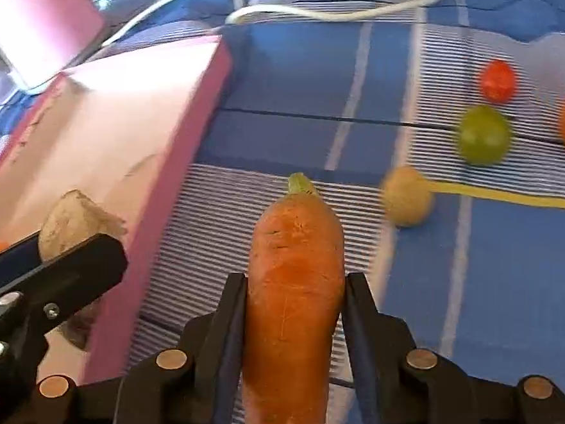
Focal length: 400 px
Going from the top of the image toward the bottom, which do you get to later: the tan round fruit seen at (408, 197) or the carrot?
The carrot.
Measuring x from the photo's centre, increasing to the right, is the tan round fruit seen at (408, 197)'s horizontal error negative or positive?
Positive.
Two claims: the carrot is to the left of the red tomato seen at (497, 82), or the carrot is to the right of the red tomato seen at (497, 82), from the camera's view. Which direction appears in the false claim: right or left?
Right.
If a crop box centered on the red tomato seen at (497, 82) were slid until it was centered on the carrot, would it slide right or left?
Left.
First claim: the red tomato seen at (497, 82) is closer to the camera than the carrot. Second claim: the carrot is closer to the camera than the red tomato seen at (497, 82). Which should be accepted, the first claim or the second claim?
The second claim.
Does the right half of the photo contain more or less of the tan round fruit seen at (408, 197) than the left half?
More.
